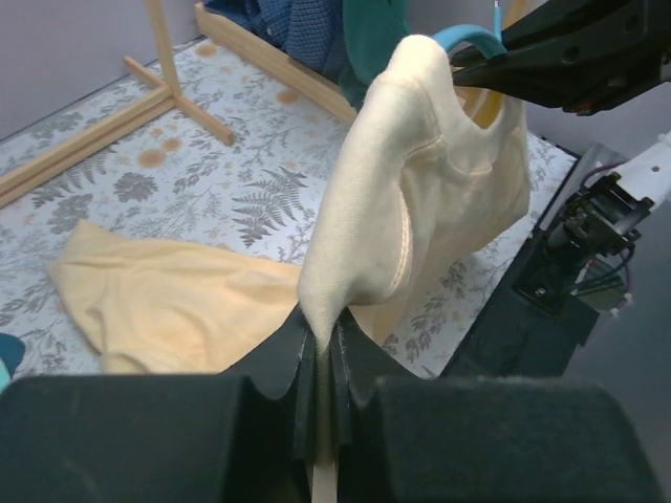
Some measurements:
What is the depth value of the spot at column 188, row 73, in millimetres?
746
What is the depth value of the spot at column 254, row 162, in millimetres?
647
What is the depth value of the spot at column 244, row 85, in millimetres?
743
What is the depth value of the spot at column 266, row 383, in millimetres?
73
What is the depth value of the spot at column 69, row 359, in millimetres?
462
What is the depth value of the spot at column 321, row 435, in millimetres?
115
